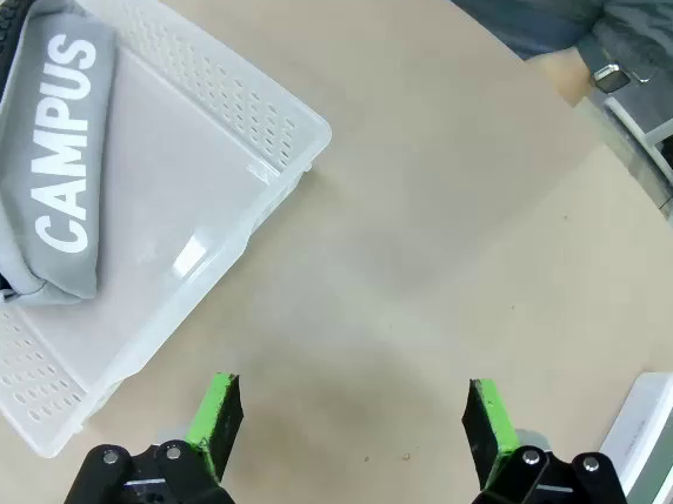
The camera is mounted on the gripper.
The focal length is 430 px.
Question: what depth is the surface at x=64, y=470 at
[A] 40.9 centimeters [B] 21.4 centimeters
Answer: B

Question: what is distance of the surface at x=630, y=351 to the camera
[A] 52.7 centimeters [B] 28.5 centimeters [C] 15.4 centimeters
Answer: B

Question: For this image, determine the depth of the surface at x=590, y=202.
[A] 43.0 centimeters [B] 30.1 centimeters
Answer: B

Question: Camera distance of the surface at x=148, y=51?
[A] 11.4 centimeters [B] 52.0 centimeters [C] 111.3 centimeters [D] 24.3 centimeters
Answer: D

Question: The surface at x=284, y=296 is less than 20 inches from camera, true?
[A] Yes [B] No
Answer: A

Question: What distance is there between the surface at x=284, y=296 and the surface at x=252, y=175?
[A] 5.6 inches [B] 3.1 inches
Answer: B

